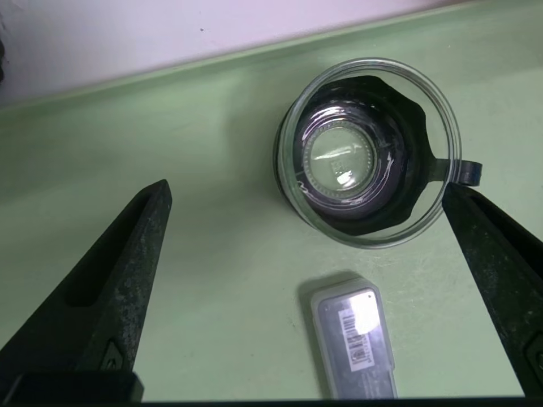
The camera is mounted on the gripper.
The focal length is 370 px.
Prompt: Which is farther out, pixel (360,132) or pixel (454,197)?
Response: pixel (360,132)

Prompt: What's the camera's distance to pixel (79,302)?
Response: 77 millimetres

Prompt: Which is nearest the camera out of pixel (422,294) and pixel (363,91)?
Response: pixel (363,91)

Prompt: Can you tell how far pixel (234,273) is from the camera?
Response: 195 millimetres

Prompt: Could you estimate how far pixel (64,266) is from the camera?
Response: 186 millimetres

